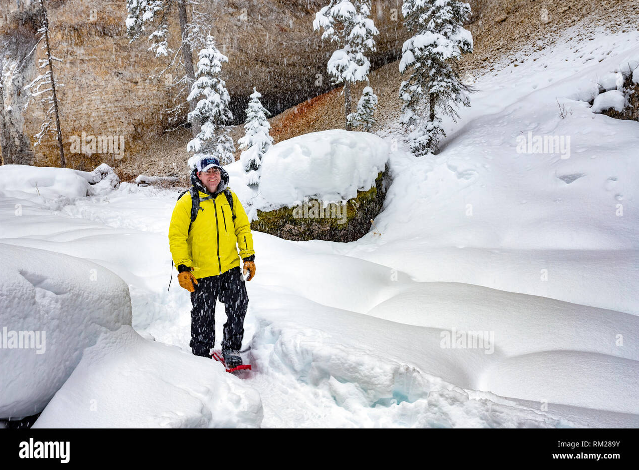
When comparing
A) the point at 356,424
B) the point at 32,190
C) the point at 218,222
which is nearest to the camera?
the point at 356,424

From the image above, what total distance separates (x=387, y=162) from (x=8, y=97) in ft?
79.2

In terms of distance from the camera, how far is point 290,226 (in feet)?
27.8

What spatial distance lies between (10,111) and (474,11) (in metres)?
27.8

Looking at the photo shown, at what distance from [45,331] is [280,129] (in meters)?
19.8

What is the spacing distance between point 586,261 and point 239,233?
5048 millimetres

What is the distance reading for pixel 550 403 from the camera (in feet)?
9.21

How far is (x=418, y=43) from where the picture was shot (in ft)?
36.0

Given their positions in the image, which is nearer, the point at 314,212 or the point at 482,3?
the point at 314,212

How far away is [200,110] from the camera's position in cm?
1424

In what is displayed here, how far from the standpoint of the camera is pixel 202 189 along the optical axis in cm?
371

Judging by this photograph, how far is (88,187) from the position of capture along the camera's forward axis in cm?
1481

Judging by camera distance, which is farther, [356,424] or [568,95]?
[568,95]

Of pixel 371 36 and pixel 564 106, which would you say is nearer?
pixel 564 106

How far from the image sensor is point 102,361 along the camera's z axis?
259 cm

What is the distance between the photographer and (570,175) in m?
7.96

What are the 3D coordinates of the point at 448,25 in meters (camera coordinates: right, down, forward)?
(4.08, -6.64, 11.39)

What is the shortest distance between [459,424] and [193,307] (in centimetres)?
271

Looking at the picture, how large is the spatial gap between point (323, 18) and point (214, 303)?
12.7 metres

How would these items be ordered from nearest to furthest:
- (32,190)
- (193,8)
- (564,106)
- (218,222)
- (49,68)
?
(218,222) < (564,106) < (32,190) < (193,8) < (49,68)

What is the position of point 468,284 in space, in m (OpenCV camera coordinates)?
(2.24, 0.74, 5.40)

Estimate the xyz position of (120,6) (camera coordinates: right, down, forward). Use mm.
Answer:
(-11423, -13135, 20685)

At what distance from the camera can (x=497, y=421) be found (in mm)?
2450
